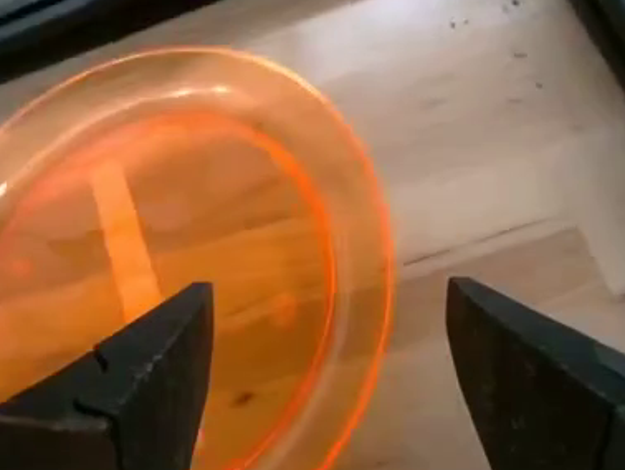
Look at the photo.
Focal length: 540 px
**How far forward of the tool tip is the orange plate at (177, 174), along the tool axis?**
Looks like 71 millimetres.

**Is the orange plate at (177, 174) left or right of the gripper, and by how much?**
Probably 44 millimetres to the left.

